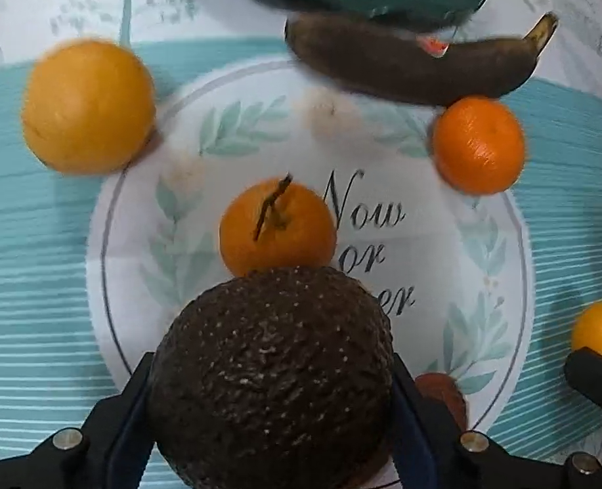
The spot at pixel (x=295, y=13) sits 19.7 centimeters from the camera.
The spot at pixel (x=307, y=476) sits 7.6 centimeters from the camera.
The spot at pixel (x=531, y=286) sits 17.9 centimeters from the camera.
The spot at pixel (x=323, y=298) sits 9.2 centimeters from the camera.
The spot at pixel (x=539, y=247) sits 18.7 centimeters from the camera.
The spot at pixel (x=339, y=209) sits 16.6 centimeters from the camera.
